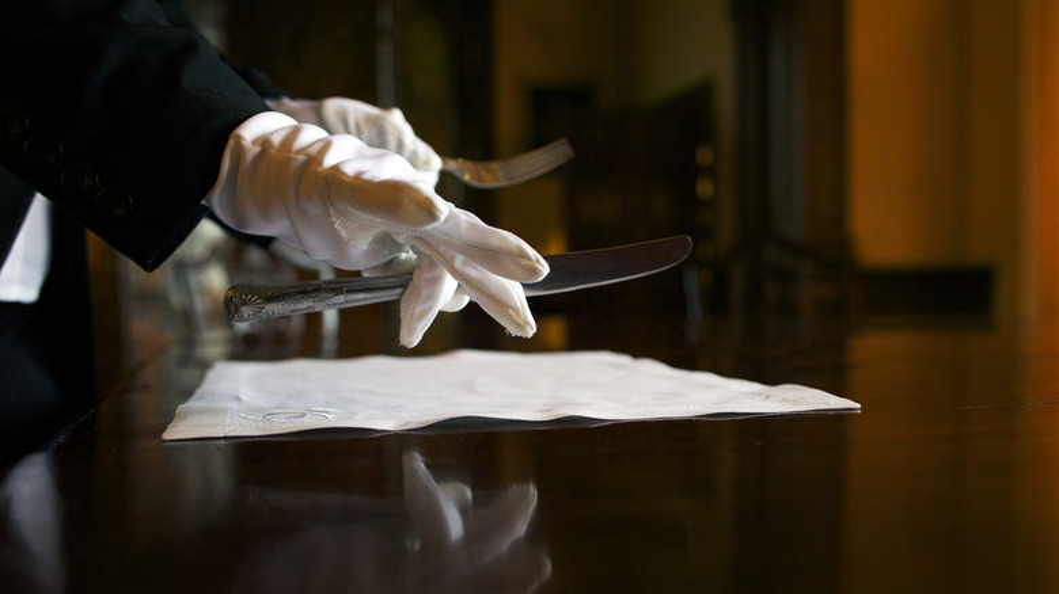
Camera distance of the white linen napkin? (in inches) 27.5
